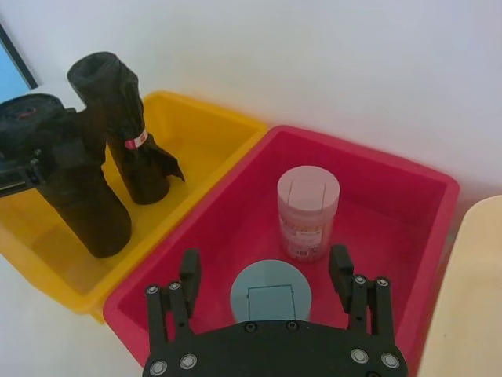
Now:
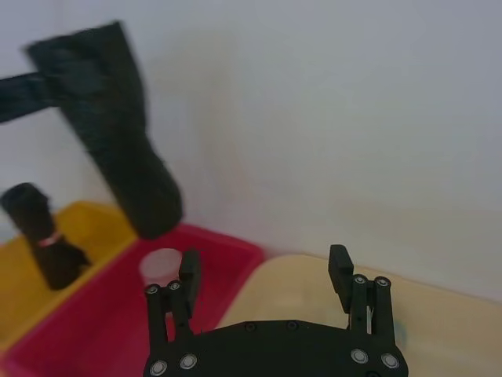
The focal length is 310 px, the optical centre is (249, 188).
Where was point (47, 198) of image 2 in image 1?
[134, 77]
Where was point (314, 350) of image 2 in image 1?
on the gripper
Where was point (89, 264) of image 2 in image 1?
[181, 177]
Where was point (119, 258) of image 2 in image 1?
[236, 173]
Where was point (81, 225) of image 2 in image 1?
[164, 124]
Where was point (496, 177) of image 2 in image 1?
out of view
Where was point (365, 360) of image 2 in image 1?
on the gripper
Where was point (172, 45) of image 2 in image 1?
out of view
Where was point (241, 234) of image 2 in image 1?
[420, 152]
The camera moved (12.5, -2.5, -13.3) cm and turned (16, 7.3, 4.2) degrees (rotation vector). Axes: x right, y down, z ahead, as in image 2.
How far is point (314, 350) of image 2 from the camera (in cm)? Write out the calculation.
Match in image 1: it moves with the camera, so can't triangulate
Depth by eye ≈ 10.3 cm
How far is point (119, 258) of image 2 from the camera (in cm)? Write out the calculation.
Match in image 1: (236, 173)
Lens distortion: small
Corrected for the turn = (236, 173) rotated by (-16, -7.3, -4.2) degrees = (197, 264)
Disparity in x = 197 − 119 = 78 px
Pixels from centre = 197 − 249 = -52 px
Depth = (focal length × move right − pixels from centre × move ahead) ÷ disparity = (310 × 12.5 − (-52) × (-13.3)) ÷ 78 = (3875 − 691.6) ÷ 78 = 3183.4 ÷ 78 = 40.8 cm
